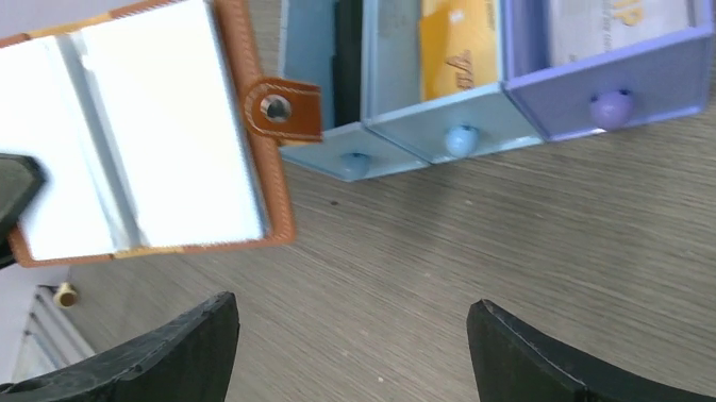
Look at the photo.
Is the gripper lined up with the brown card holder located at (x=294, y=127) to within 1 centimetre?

No.

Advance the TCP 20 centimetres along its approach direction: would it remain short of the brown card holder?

No.

